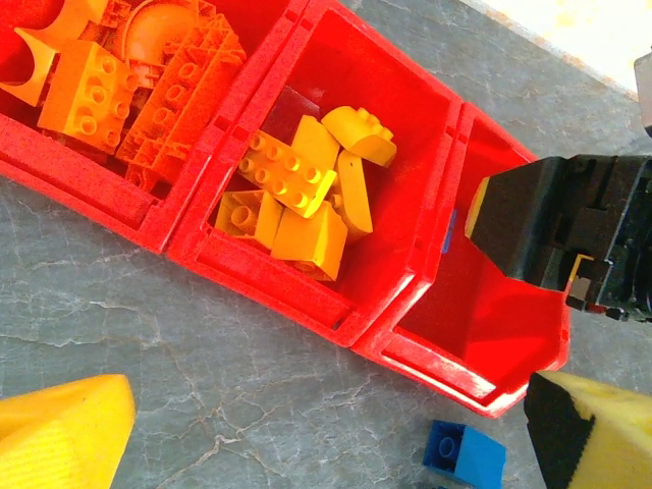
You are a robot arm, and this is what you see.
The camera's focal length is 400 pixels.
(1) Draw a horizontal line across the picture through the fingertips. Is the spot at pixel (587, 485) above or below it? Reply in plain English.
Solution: The spot at pixel (587, 485) appears below the fingertips in the picture.
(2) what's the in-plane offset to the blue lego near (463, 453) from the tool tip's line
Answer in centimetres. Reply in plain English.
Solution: 8.8 centimeters right and 15.8 centimeters down, then it's aligned.
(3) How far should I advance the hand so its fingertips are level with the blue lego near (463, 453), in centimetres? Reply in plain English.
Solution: Approximately 10.3 centimeters.
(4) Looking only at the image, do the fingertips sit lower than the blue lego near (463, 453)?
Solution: No.
